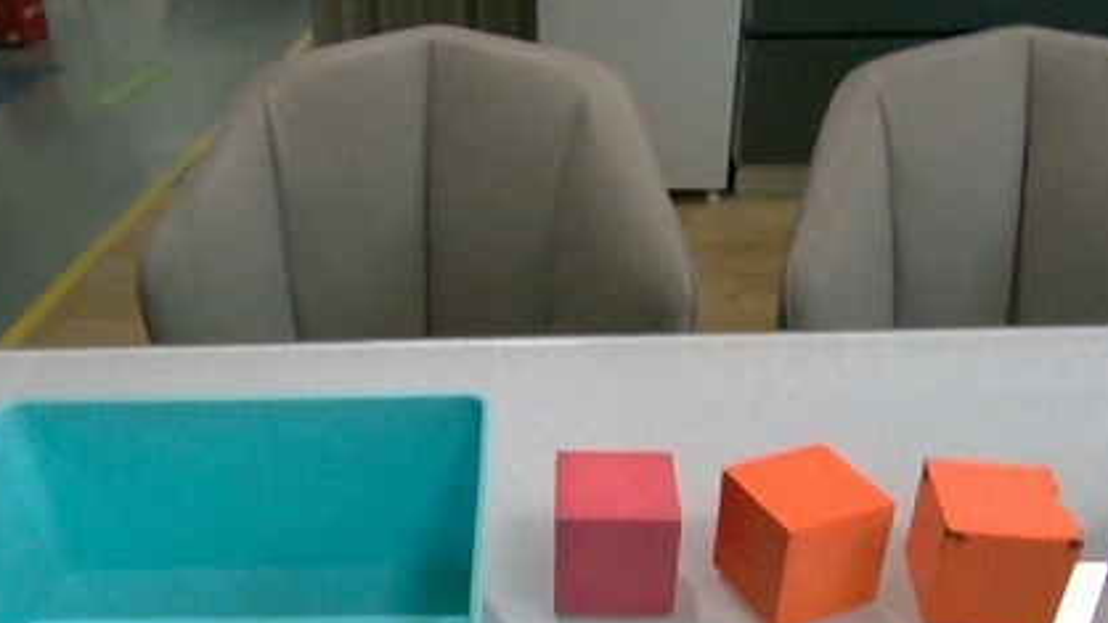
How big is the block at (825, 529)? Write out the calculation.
Actual size: about 9.1 cm
Edges: (713, 558), (893, 513)
Apparent size = sqrt((893 - 713)^2 + (558 - 513)^2) = 186 px
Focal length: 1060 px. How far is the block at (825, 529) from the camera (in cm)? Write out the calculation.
Depth = focal length * actual size / apparent size = 1060 * 9.1 / 186 = 51.9 cm
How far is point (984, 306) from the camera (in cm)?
92.4
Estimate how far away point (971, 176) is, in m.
0.90
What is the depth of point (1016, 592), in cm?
48.2
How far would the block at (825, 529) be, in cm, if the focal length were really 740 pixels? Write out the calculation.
Depth = focal length * actual size / apparent size = 740 * 9.1 / 186 = 36.2 cm
